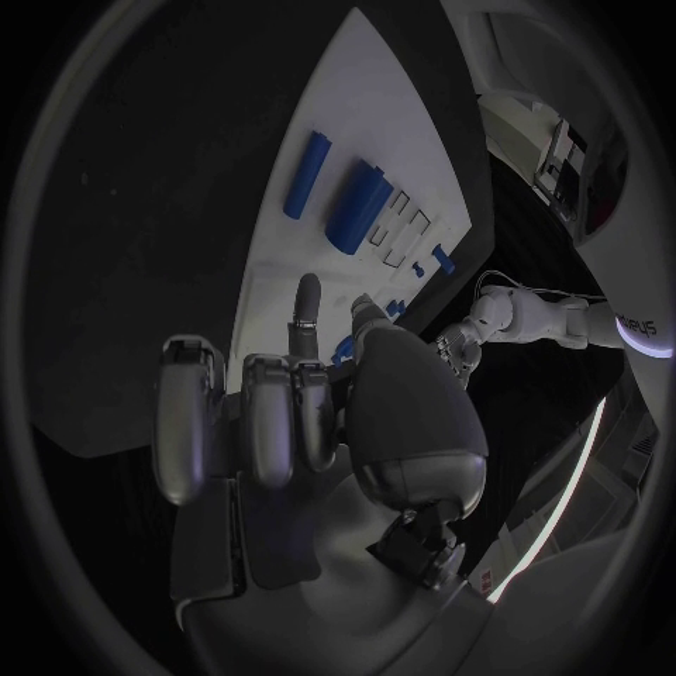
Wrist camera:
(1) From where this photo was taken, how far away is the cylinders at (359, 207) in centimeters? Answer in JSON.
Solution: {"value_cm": 13.2}
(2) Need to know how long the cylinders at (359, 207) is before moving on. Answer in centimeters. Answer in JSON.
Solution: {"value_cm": 6.1}
